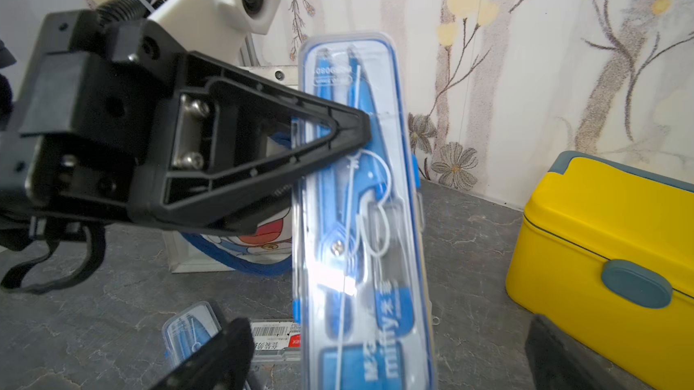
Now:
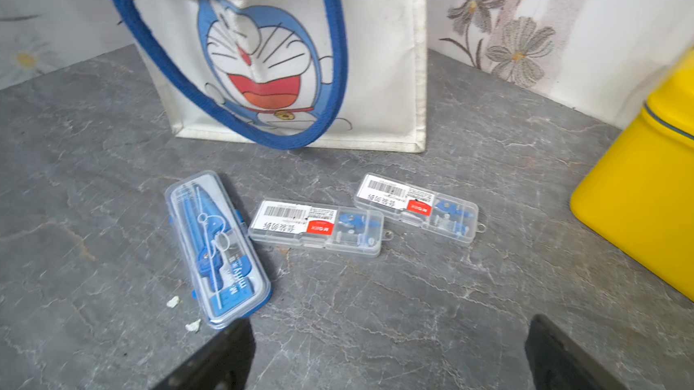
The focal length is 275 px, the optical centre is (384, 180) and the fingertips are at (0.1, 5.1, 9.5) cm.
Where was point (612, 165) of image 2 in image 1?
[520, 256]
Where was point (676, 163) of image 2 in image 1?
[552, 253]
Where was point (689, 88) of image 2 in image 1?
[541, 204]
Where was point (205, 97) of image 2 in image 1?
[207, 243]
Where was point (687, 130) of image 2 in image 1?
[551, 231]
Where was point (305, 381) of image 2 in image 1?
out of view
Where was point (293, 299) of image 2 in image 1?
out of view
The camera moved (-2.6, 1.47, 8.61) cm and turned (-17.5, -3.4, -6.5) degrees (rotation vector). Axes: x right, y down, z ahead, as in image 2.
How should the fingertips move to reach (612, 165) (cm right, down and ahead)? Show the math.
Match in image 1: (520, 256)
Lens distortion: small
With the camera's turn undone = (520, 256) rotated by (17.5, 3.4, 6.5) degrees = (530, 187)
Parallax in x = 530 − 612 = -82 px
Pixels from centre = 530 − 384 = 146 px
Depth = (focal length × move right − pixels from centre × move ahead) / parallax = (275 × (-2.6) − 146 × 8.61) / (-82) = (-715 − 1257.06) / (-82) = -1972.06 / (-82) = 24.0 cm
Right of the camera = (x − centre x) × depth / focal length = (612 − 384) × 24.0 / 275 = 19.9 cm
Down from the camera = (y − centre y) × depth / focal length = (165 − 180) × 24.0 / 275 = -1.3 cm
Offset = (right, down, depth) − fingertips = (19.9, -1.3, 24.0) − (0.1, 5.1, 9.5) = (19.8, -6.4, 14.5) cm
Between the fingers? no
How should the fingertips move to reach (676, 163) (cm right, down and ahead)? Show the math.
Match in image 1: (552, 253)
Lens distortion: small
With the camera's turn undone = (552, 253) rotated by (17.5, 3.4, 6.5) degrees = (563, 188)
Parallax in x = 563 − 676 = -113 px
Pixels from centre = 563 − 384 = 179 px
Depth = (focal length × move right − pixels from centre × move ahead) / parallax = (275 × (-2.6) − 179 × 8.61) / (-113) = (-715 − 1541.19) / (-113) = -2256.19 / (-113) = 20.0 cm
Right of the camera ≈ 21.3 cm
Down from the camera ≈ -1.1 cm
Offset = (right, down, depth) − fingertips = (21.3, -1.1, 20.0) − (0.1, 5.1, 9.5) = (21.2, -6.2, 10.5) cm
Between the fingers? no
